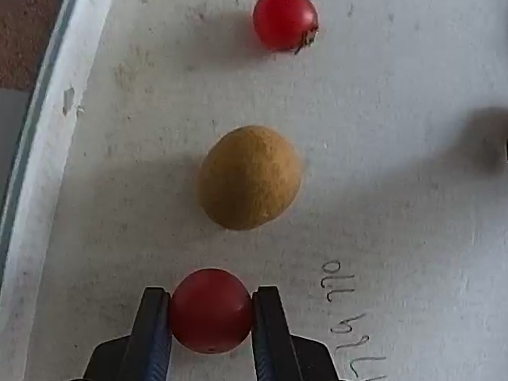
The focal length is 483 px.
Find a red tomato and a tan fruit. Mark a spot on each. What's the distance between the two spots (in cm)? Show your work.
Red tomato: pixel (210, 310), depth ≈ 10.7 cm
Tan fruit: pixel (250, 178), depth ≈ 11.5 cm
Offset in the image plane ≈ 3.2 cm
Depth offset = 11.5 − 10.7 = 0.8 cm
Total distance = √(offset in the image plane² + depth offset²) = √(3.2² + 0.8²) = 3.3 cm
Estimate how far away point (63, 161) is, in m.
0.137
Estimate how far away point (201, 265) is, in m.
0.133
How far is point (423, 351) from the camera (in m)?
0.129
